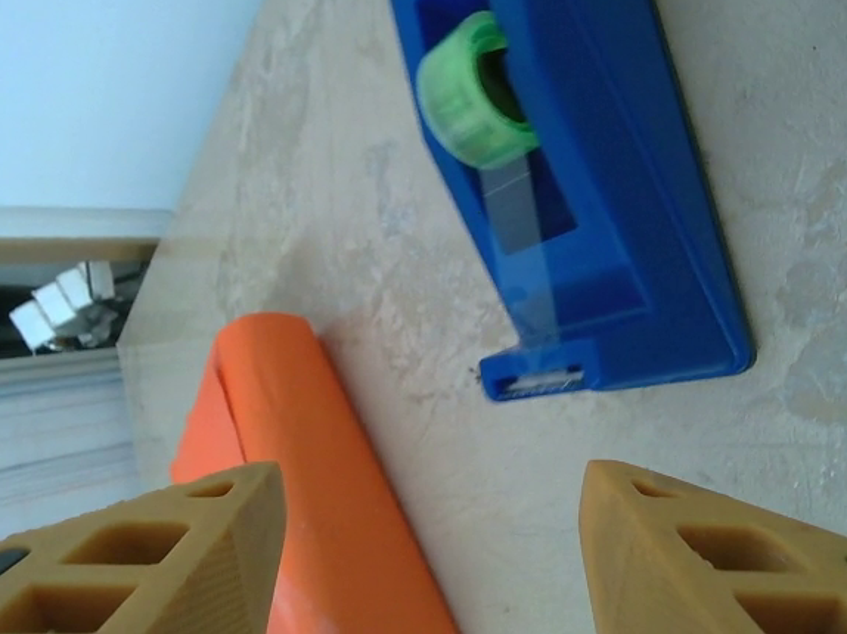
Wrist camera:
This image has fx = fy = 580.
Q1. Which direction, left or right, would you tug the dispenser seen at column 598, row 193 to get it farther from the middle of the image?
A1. right

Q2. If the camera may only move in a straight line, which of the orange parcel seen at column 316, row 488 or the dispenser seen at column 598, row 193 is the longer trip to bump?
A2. the orange parcel

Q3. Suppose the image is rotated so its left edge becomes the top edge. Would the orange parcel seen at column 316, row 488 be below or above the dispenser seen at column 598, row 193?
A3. above

